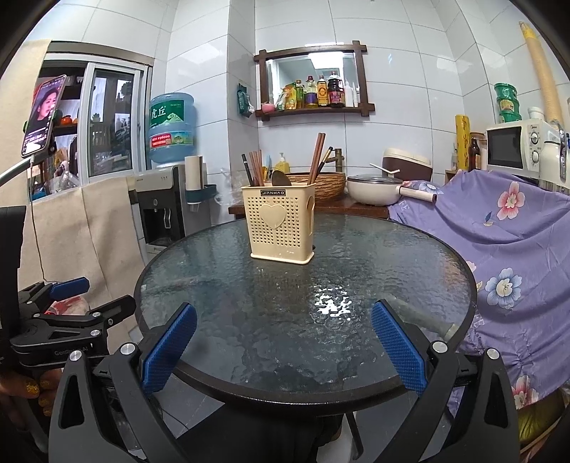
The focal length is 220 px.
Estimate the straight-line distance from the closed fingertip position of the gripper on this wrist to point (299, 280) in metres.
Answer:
0.252

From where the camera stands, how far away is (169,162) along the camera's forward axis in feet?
3.228

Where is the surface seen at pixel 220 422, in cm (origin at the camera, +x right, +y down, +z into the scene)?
(-8.8, 25.1, 21.4)

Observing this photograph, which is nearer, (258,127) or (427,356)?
(427,356)

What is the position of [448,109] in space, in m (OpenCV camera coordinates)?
(1.096, -0.870, 0.953)

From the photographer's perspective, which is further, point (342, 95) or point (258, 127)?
point (258, 127)

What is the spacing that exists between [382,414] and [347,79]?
1.778 m

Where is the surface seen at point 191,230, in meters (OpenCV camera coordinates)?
(-0.487, -0.047, 1.067)

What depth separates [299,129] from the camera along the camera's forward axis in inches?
51.64

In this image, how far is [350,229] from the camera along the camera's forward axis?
647 mm

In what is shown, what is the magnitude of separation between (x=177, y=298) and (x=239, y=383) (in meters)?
0.207

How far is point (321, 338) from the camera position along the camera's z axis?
0.242 m

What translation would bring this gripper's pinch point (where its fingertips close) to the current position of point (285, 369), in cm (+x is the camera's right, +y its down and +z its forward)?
(0.0, 9.8, 7.1)

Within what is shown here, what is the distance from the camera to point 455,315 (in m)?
0.234

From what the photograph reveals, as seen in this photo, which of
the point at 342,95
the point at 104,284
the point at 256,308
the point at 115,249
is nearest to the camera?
the point at 256,308

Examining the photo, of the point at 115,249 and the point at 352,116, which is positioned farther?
the point at 352,116

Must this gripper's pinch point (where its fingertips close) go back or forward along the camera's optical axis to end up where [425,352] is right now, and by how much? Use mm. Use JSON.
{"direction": "back", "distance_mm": 64}

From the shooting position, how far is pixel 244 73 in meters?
1.091

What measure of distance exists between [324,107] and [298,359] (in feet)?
4.414

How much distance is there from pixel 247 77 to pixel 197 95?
36.4 cm

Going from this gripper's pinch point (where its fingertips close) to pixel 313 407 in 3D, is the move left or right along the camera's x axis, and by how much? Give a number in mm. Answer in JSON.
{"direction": "right", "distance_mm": 25}

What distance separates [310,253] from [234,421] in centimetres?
35.5

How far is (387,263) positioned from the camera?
419mm

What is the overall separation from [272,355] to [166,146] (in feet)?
3.556

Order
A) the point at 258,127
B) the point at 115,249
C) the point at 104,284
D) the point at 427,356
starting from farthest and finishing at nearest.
the point at 258,127
the point at 115,249
the point at 104,284
the point at 427,356

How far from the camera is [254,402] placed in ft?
0.525

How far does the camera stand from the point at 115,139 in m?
0.866
